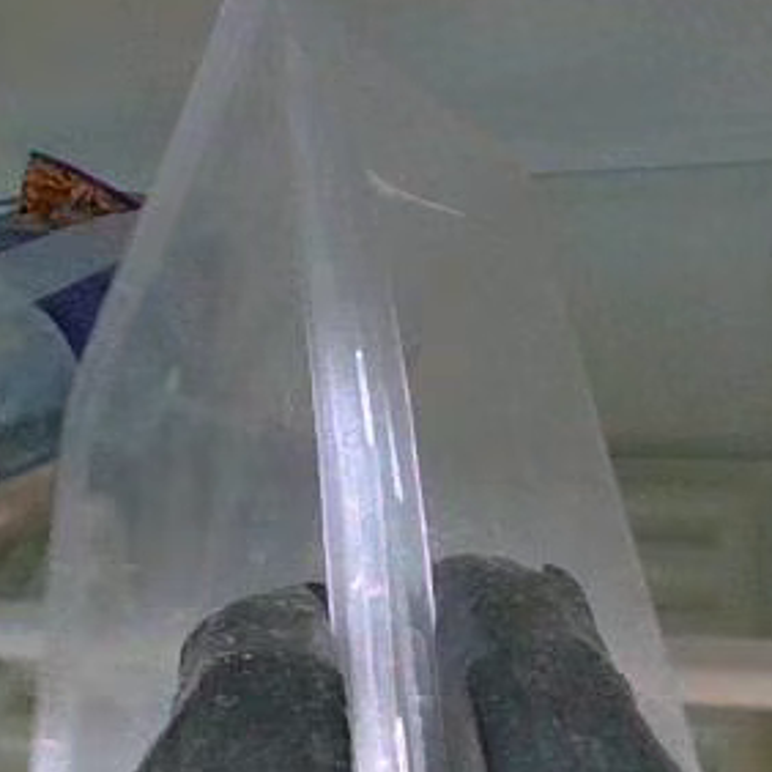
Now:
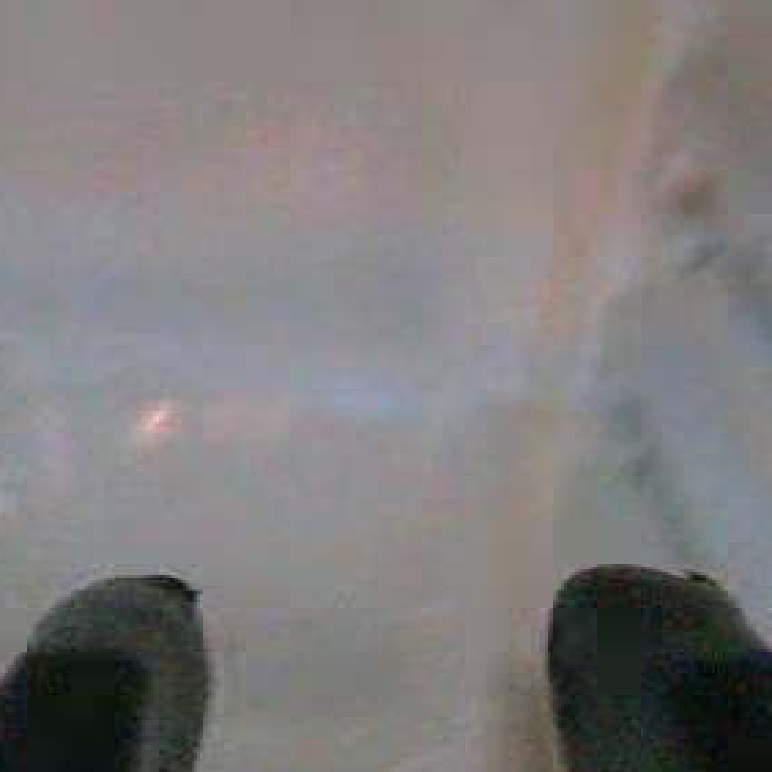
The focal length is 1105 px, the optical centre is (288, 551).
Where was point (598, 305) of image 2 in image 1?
out of view
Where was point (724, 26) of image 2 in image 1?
out of view
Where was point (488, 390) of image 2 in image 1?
[750, 153]
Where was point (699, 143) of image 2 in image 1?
out of view
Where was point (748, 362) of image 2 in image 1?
out of view
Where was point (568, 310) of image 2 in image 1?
out of view
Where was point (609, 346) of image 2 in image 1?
out of view
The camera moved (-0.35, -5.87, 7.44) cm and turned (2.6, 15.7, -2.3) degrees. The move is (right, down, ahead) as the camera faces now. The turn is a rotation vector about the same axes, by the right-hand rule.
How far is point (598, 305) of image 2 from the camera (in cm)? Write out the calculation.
Same point in image 1: out of view, so can't triangulate
Estimated depth ≈ 26.9 cm
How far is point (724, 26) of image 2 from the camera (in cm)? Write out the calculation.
Same point in image 1: out of view, so can't triangulate
Estimated depth ≈ 22.8 cm
